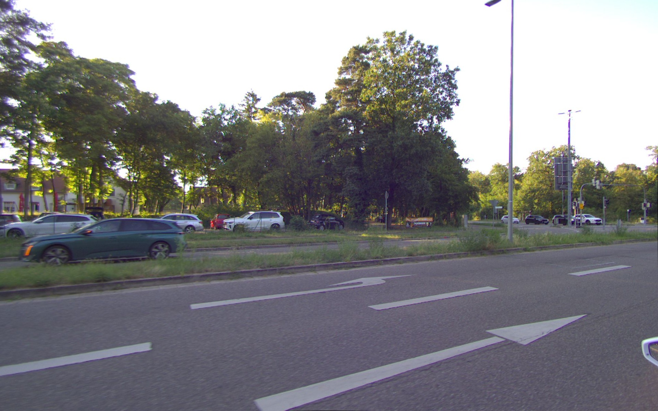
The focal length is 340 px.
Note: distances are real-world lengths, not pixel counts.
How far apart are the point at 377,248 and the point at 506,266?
3.35 meters

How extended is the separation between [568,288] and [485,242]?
5495 millimetres

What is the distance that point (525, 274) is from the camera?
783cm

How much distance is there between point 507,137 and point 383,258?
830cm

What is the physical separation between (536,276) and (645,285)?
1.90 meters

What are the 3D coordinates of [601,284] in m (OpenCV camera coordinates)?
(5.46, 1.48, 6.83)

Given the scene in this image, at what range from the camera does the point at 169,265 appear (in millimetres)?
6952

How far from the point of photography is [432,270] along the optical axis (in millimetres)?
8053

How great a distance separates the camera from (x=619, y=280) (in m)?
7.24

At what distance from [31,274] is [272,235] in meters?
13.2

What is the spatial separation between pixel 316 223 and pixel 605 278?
22832 mm

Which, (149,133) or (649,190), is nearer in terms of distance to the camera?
(149,133)

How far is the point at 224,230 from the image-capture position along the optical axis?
23.4 m

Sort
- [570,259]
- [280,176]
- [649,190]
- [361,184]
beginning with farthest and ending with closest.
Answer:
[649,190], [280,176], [361,184], [570,259]

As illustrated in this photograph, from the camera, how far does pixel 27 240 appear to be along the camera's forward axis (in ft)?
53.4

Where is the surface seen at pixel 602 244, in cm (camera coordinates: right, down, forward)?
(1165, 150, 1448)

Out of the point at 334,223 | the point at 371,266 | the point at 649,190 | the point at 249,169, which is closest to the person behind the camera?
the point at 371,266

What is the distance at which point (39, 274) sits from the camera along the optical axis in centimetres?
602

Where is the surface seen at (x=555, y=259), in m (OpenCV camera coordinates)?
(6.68, 1.47, 10.08)

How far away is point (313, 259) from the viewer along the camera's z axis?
8.62 metres

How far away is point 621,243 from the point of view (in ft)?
48.7

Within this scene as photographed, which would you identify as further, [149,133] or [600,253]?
[149,133]

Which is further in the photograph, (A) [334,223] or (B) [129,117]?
(B) [129,117]
